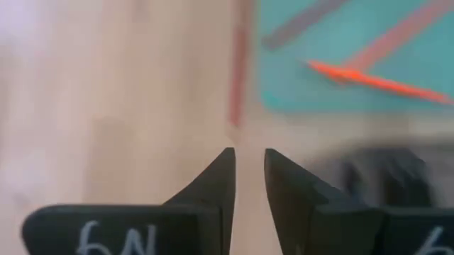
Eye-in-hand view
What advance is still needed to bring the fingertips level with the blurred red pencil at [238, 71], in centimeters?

15.3 centimeters or so.

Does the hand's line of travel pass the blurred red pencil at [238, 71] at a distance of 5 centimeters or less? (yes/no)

Yes

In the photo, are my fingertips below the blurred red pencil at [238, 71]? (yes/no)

Yes.

